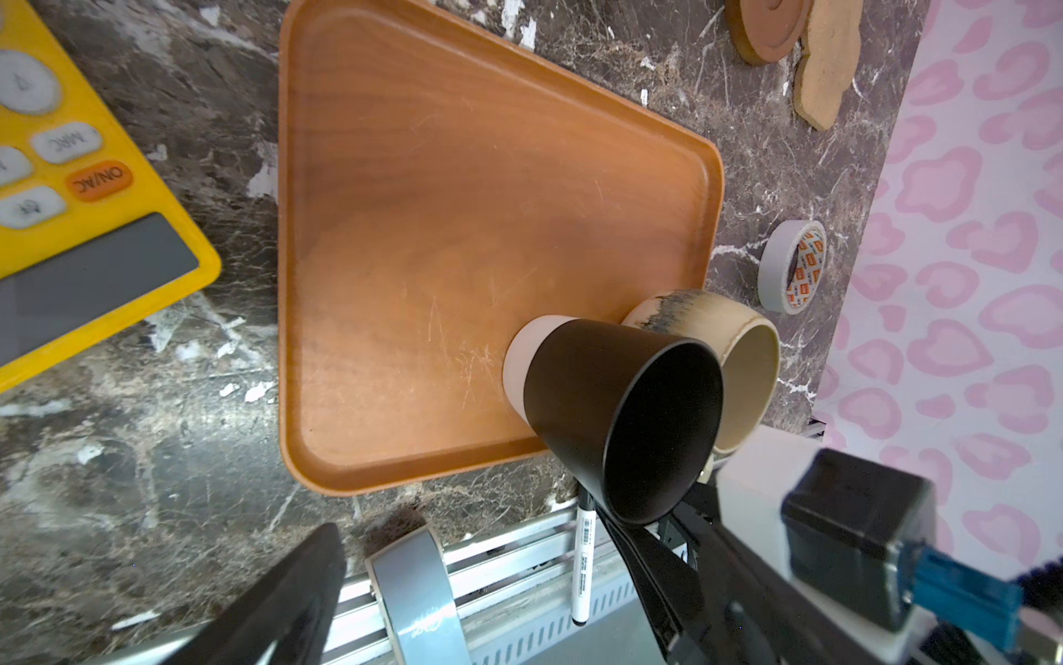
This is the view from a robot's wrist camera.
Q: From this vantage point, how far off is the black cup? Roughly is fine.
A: 16 centimetres
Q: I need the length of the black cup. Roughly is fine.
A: 12 centimetres
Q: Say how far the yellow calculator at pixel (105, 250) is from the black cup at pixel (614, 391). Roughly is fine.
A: 19 centimetres
